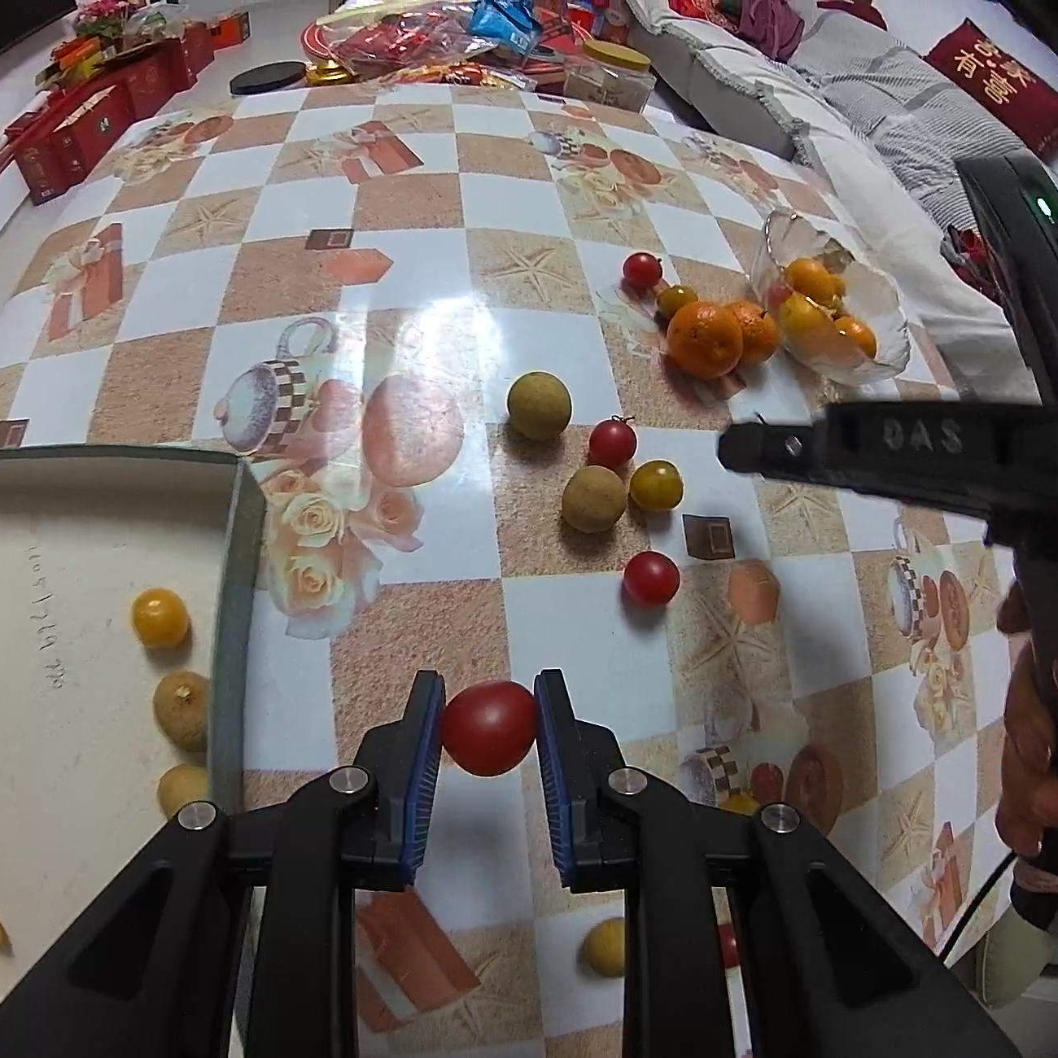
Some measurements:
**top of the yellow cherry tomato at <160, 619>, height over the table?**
0.023 meters

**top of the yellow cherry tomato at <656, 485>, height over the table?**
0.018 meters

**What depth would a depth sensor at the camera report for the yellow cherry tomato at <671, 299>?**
0.222 meters

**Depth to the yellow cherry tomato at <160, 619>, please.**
0.143 meters

